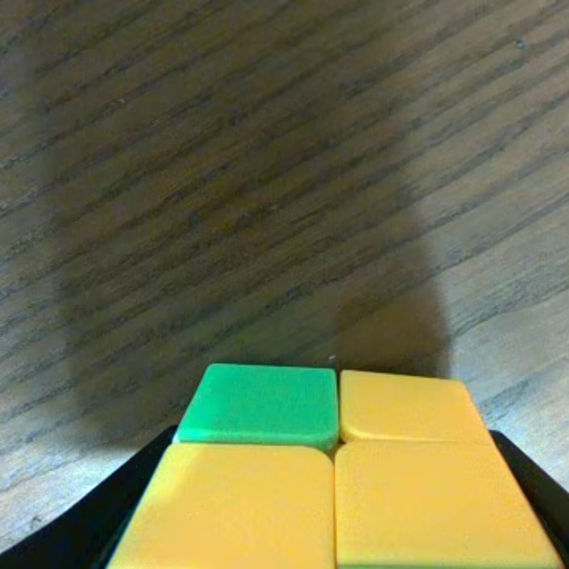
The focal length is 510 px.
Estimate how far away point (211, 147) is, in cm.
8.8
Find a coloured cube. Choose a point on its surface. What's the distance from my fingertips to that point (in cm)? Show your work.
Where the fingertips would meet: at (332, 470), depth ≈ 9.5 cm
Coloured cube: at (263, 403), depth ≈ 8.1 cm
Forward = object depth - fingertip depth = 8.1 - 9.5 = -1.4 cm
Right of the fingertips ≈ -1.1 cm
Down from the fingertips ≈ -1.6 cm
Distance = √(forward² + right² + down²) = √((-1.4)² + (-1.1)² + (-1.6)²) = 2.4 cm
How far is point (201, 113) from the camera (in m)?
0.09
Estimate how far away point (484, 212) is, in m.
0.10
